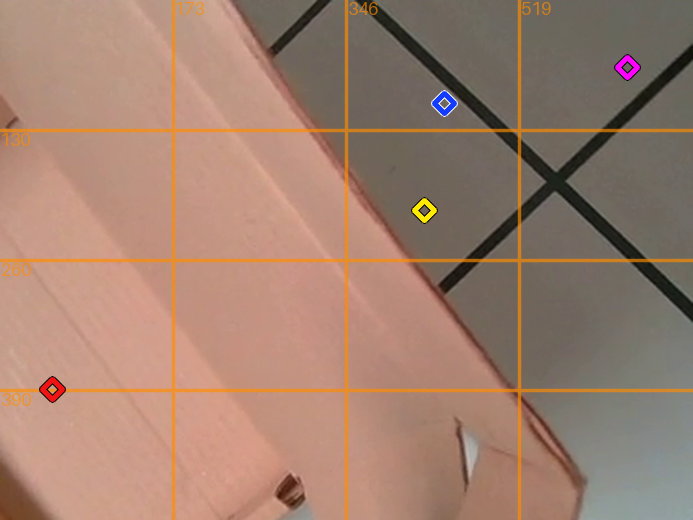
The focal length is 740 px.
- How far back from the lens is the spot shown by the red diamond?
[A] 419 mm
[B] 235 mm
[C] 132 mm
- [B] 235 mm
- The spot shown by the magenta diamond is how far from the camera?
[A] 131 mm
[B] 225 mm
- [B] 225 mm
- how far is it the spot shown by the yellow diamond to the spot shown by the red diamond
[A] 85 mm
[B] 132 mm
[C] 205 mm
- [B] 132 mm
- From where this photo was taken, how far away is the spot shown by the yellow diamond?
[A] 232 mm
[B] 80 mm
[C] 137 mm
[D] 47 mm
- [A] 232 mm
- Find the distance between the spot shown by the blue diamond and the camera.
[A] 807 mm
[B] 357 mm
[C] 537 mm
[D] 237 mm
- [D] 237 mm
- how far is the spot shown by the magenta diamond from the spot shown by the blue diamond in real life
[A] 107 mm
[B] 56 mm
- [B] 56 mm
